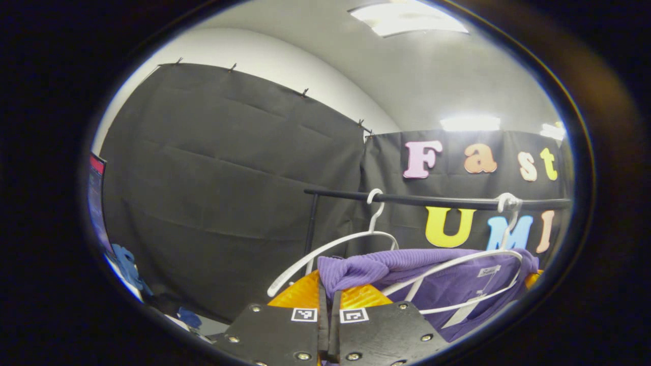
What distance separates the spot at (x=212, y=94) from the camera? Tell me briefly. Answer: The camera sees the spot at (x=212, y=94) at a depth of 63.9 cm.
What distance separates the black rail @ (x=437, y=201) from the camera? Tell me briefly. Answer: The camera sees the black rail @ (x=437, y=201) at a depth of 24.3 cm.
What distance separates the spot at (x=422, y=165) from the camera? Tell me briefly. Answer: The camera sees the spot at (x=422, y=165) at a depth of 96.7 cm.
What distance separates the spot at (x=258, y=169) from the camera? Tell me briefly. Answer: The camera sees the spot at (x=258, y=169) at a depth of 84.2 cm.
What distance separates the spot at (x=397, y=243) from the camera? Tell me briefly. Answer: The camera sees the spot at (x=397, y=243) at a depth of 86.3 cm.
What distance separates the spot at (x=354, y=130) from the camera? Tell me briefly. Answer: The camera sees the spot at (x=354, y=130) at a depth of 137.9 cm.
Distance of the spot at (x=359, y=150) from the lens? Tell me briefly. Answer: From the viewpoint of this photo, the spot at (x=359, y=150) is 132.8 cm away.
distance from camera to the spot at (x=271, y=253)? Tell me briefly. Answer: The distance from the camera to the spot at (x=271, y=253) is 82.6 cm.
